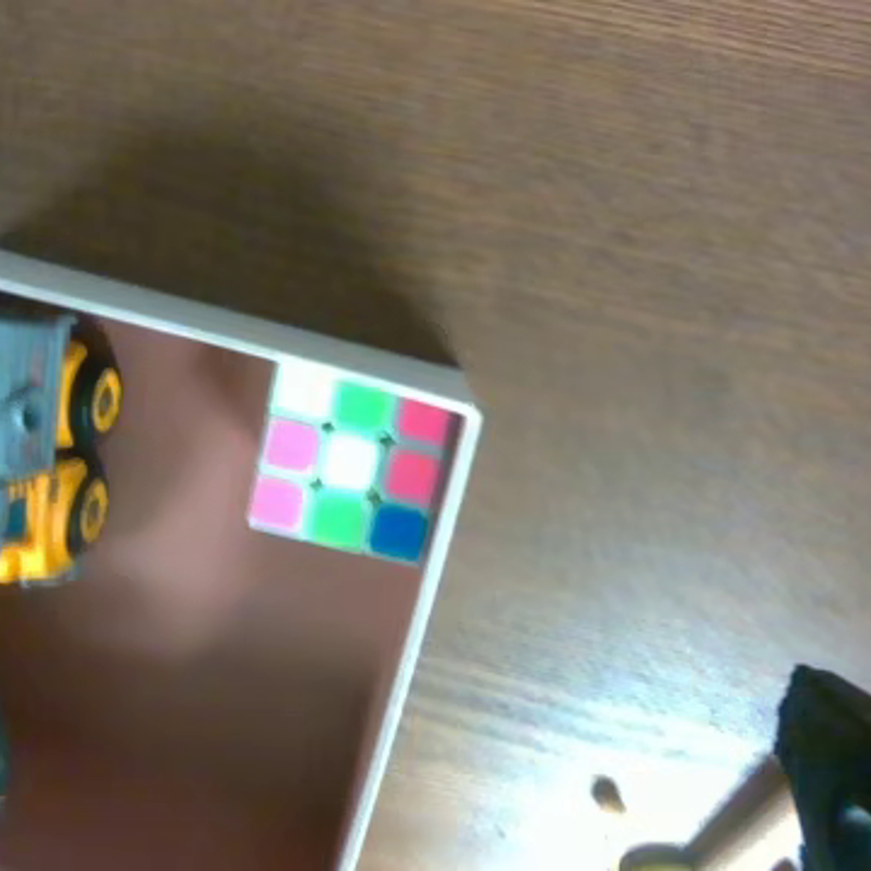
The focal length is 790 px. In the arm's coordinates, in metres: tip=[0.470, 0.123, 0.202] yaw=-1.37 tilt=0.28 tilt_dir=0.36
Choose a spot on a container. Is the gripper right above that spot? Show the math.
Container: pixel (127, 301)
Spot straight below the gripper: (398, 472)
Offset right in the image ≈ -0.084 m
Offset up in the image ≈ 0.052 m
Image right, in the arm's axes = (cos(yaw), sin(yaw)) = (cos(-1.37), sin(-1.37)) = (0.199, -0.980)
Image up, in the arm's axes = (-sin(yaw), cos(yaw)) = (0.980, 0.199)
Move = offset right × image right + offset up × image up = -0.084 × (0.199, -0.980) + 0.052 × (0.980, 0.199) = (0.034, 0.093) m
Target = tip + move = (0.470, 0.123) + (0.034, 0.093) = (0.504, 0.216) m
Length of the move = √(0.034² + 0.093²) = 0.099 m
Lined up (within 0.02 m)? 0.099 ≥ 0.02, so no
